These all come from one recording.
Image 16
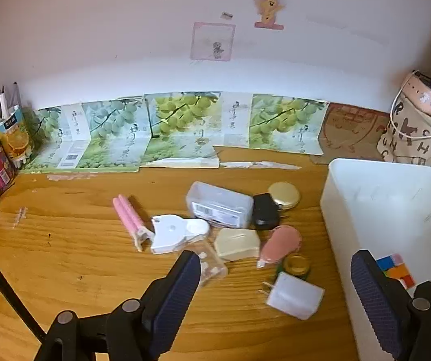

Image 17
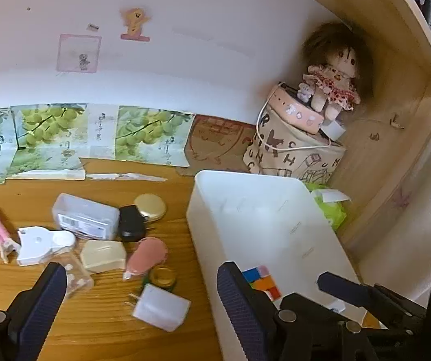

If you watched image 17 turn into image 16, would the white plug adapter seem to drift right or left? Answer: right
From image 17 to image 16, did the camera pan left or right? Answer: left
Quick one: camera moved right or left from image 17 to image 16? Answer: left
